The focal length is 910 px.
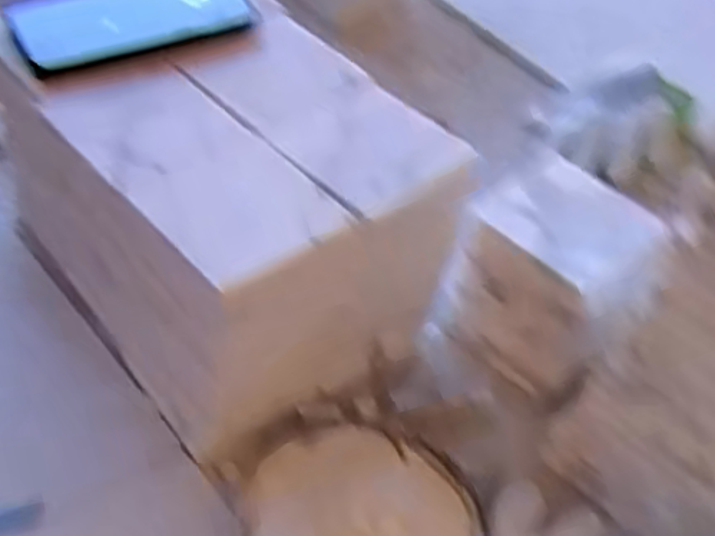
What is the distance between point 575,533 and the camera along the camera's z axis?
0.608 m

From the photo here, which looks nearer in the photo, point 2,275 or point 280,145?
point 280,145

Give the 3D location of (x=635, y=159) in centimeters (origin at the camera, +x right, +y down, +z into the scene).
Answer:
(25.4, -9.9, 86.1)

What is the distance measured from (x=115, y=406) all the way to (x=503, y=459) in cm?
27.9

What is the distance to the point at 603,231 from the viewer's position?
0.651 metres

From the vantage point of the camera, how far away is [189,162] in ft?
1.869

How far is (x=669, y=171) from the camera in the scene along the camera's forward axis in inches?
33.63

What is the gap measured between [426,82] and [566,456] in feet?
1.506

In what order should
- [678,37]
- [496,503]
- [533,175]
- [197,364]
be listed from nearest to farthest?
[197,364], [496,503], [533,175], [678,37]

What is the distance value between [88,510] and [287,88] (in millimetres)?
316

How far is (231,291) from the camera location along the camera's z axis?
50.0 centimetres

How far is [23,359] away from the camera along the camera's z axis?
0.664m

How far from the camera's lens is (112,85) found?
0.620 metres

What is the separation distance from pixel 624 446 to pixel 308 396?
0.216m

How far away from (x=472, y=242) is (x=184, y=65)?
0.244 m

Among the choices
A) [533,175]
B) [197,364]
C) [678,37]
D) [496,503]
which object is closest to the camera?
[197,364]

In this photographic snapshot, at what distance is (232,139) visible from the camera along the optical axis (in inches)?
23.16

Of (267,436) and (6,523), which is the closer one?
(6,523)

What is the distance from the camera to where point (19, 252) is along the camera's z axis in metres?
0.737

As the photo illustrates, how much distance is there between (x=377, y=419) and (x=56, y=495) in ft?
0.759

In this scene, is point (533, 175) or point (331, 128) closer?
point (331, 128)

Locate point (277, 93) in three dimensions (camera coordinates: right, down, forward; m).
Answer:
(-0.056, -0.120, 0.628)

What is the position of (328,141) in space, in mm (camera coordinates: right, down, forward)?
(-19, -83, 602)
